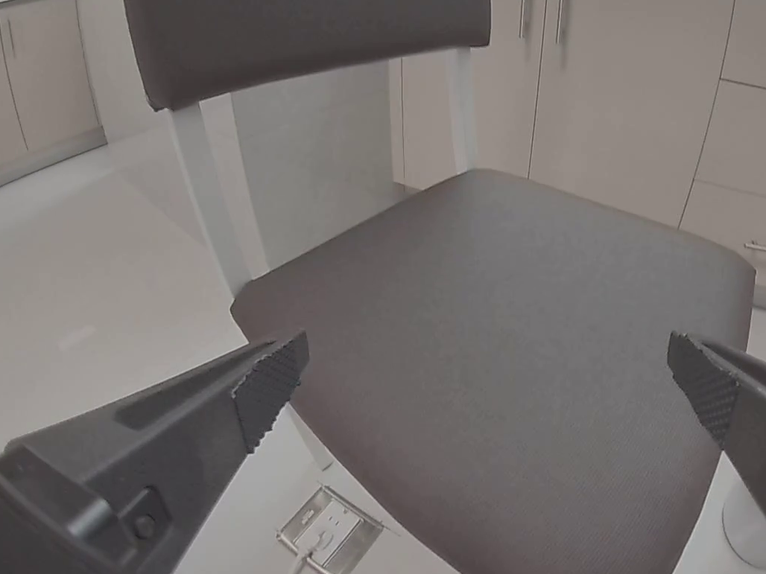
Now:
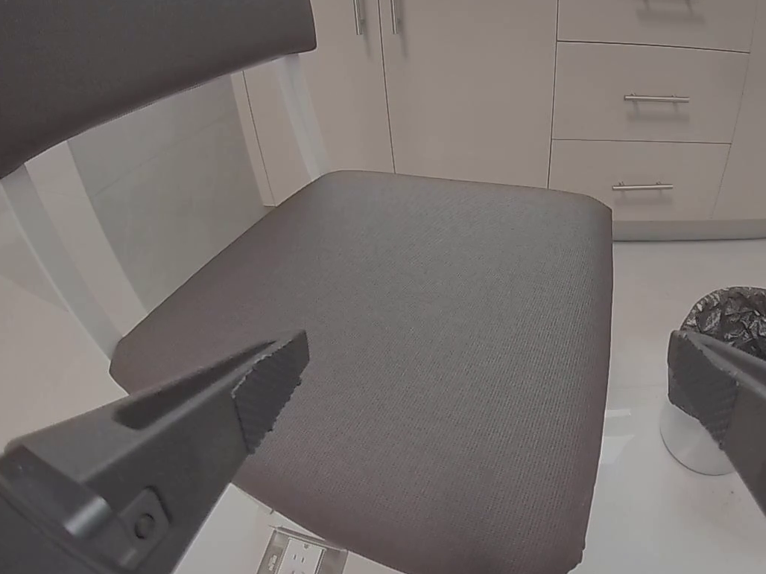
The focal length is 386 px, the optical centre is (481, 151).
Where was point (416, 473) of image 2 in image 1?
[523, 494]
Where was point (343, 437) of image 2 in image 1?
[457, 438]
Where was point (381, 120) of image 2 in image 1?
[526, 125]
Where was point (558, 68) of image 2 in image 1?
[716, 107]
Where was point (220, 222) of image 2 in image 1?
[350, 189]
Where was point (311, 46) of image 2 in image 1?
[483, 42]
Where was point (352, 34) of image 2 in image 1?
[514, 37]
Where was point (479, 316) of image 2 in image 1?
[613, 351]
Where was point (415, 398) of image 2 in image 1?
[537, 418]
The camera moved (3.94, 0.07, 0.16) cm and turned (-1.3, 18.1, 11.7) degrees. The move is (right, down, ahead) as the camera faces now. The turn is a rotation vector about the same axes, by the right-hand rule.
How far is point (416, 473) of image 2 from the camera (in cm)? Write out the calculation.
Same point in image 1: (523, 494)
Lens distortion: too large to triangulate
Depth ≈ 16.3 cm
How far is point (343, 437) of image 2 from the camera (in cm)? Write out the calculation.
Same point in image 1: (457, 438)
Lens distortion: too large to triangulate
Depth ≈ 18.0 cm
